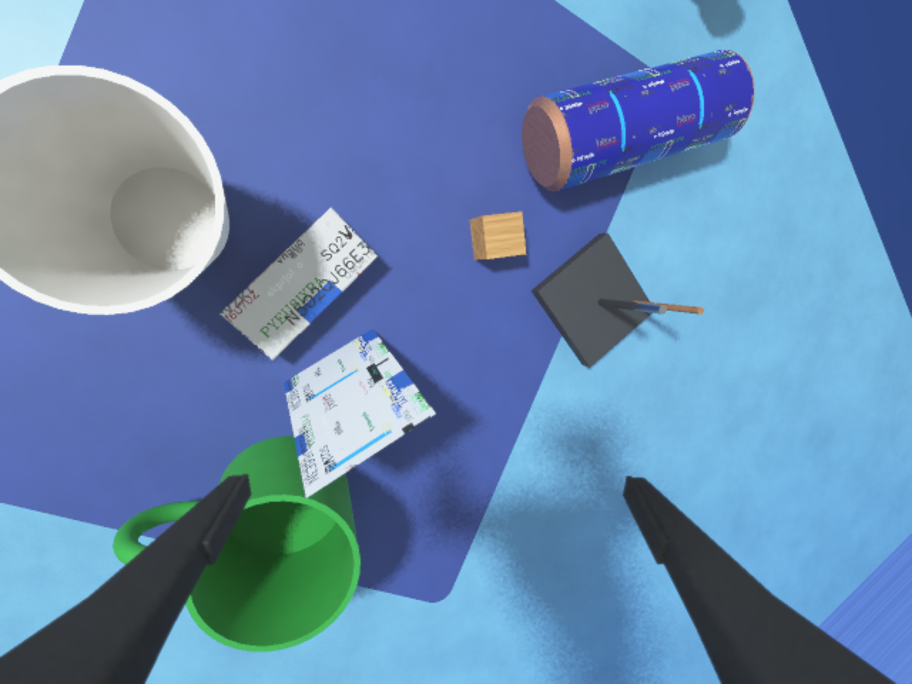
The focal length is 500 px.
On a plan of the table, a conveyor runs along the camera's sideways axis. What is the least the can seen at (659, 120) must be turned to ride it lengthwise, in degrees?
17 deg
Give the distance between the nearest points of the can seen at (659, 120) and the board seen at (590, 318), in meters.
0.037 metres
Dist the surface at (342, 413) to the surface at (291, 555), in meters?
0.126 metres
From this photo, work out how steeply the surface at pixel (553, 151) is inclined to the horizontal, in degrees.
89 deg
